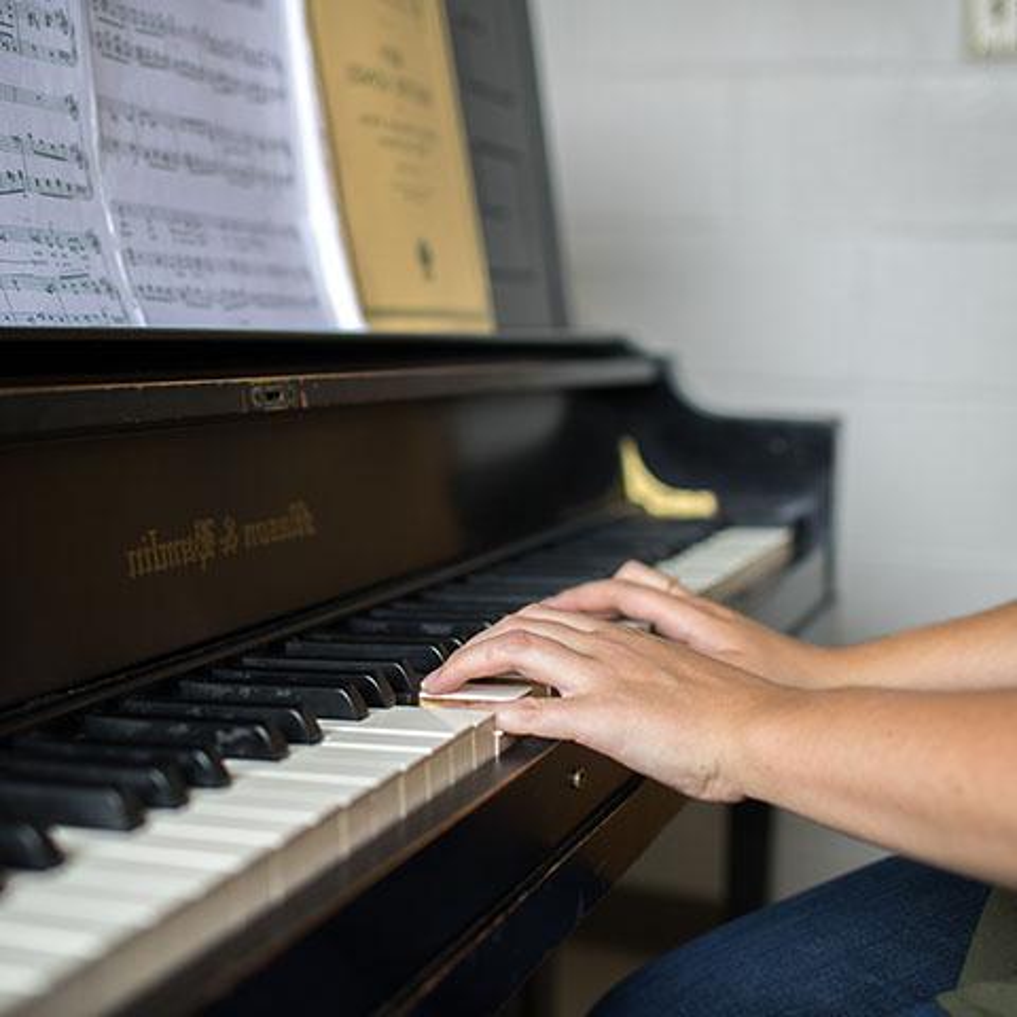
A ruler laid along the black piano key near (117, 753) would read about 8.3 cm.
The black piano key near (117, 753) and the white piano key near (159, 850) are 8.6 cm apart.
